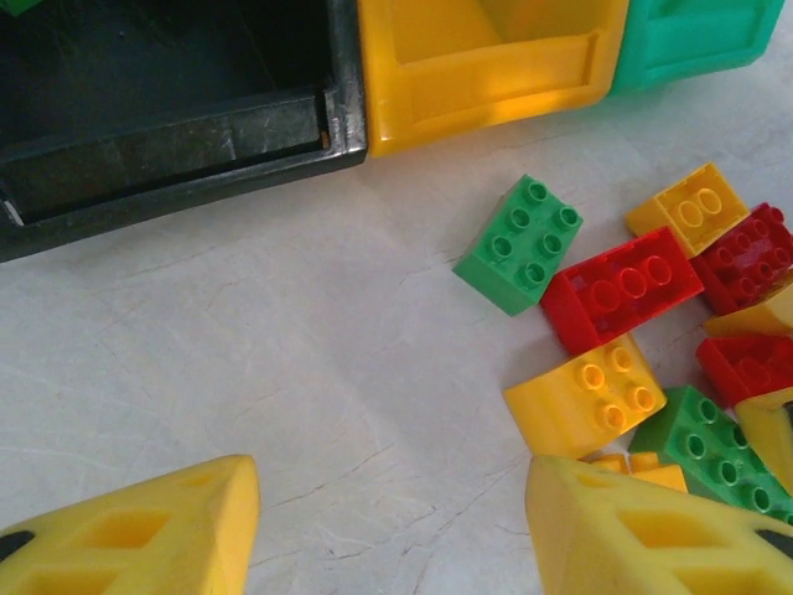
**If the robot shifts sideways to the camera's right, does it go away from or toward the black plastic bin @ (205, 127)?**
Away from

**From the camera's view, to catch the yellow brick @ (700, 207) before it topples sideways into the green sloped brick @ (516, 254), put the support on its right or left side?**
Left

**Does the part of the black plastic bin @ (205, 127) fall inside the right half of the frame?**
No

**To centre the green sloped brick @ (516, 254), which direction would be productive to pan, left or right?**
Right

